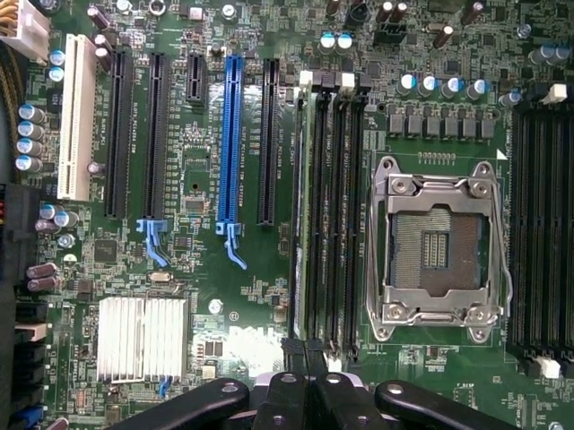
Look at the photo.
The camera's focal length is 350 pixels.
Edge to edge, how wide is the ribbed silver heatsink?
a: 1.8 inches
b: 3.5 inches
a
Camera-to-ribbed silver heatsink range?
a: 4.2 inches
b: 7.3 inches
b
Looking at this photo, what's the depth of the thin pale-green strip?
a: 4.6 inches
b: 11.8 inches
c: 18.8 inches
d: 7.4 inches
d
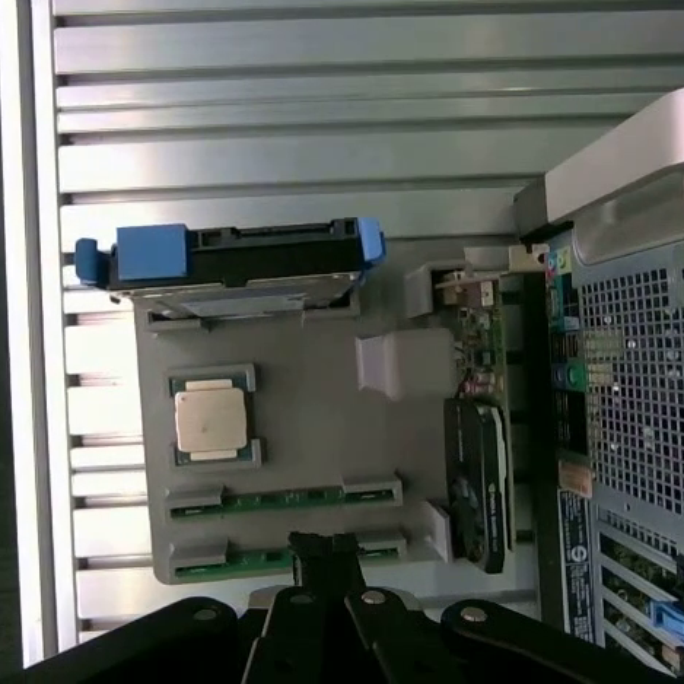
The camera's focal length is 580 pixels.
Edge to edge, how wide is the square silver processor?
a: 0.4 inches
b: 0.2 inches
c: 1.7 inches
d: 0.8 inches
c
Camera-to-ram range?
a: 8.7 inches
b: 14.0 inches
b
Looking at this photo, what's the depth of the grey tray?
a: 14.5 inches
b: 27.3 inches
a
